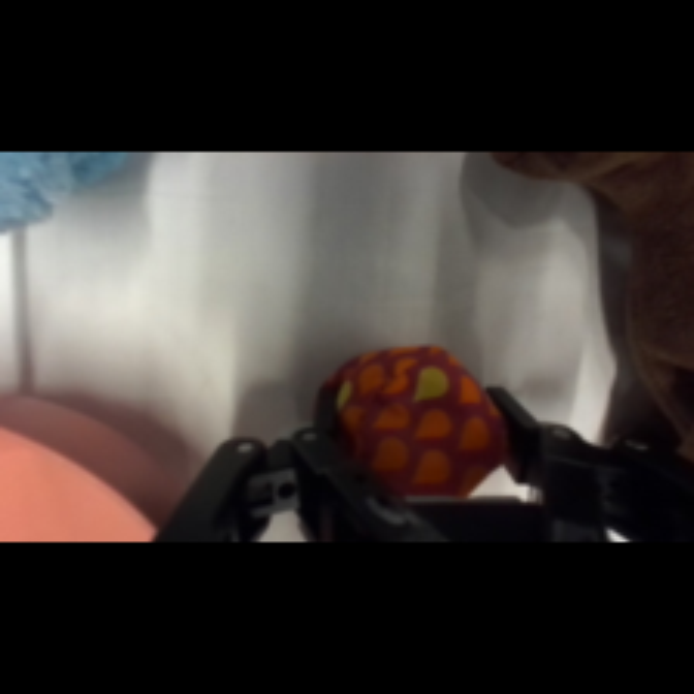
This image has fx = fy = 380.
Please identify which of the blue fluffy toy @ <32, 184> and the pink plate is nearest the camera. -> blue fluffy toy
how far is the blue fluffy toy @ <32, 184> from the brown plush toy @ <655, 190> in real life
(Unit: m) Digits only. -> 0.178
